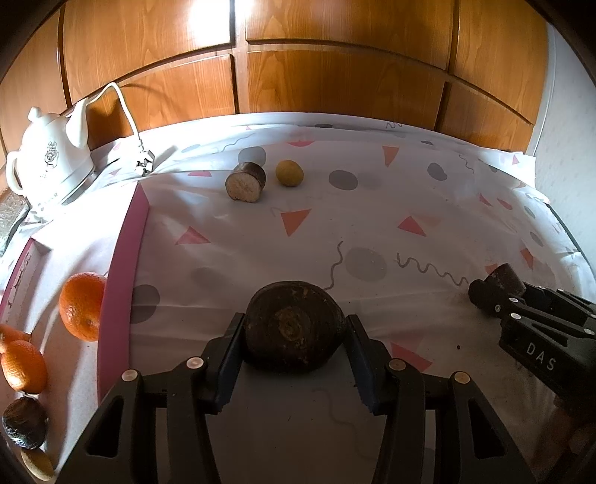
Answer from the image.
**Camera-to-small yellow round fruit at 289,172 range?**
Somewhere near 20.8 centimeters.

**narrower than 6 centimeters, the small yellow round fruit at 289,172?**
Yes

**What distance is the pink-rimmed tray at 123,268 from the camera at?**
I'd say 11.5 centimeters.

